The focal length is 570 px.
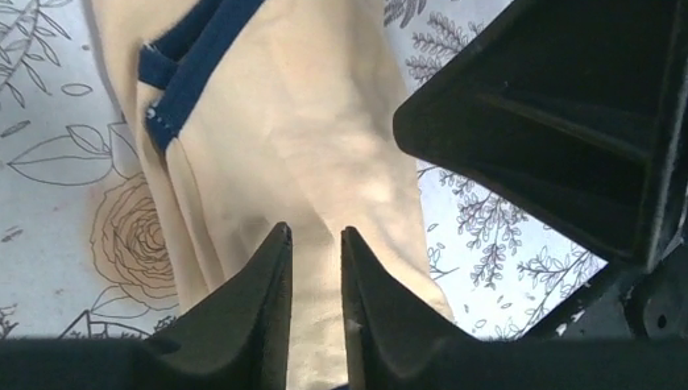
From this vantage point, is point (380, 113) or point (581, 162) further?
point (380, 113)

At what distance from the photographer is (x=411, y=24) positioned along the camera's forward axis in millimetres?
201

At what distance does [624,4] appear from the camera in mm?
109

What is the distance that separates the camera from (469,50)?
0.443ft

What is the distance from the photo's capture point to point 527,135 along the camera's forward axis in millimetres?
136

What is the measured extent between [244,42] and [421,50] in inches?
2.99

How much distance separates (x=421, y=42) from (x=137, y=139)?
108 mm

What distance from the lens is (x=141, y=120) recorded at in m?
0.140

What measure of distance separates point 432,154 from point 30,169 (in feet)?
0.359

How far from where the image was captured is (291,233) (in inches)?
6.10

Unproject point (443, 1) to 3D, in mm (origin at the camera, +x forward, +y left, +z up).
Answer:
(206, -37, 71)

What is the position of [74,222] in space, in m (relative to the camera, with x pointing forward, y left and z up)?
(0.155, 0.075, -0.007)

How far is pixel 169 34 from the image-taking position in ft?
0.476

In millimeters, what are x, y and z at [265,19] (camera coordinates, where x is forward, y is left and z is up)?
(155, 22, 49)

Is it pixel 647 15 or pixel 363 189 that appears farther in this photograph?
pixel 363 189

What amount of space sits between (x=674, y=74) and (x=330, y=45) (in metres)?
0.097

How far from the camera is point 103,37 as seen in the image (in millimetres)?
143

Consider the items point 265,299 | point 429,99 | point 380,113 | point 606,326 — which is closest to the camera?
point 265,299

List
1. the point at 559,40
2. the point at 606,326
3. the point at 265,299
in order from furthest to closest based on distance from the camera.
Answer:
the point at 606,326 → the point at 559,40 → the point at 265,299

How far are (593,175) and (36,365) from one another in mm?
121

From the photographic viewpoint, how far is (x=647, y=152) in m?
0.107

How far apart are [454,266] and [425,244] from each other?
3.0 cm

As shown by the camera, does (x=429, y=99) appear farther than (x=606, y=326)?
No
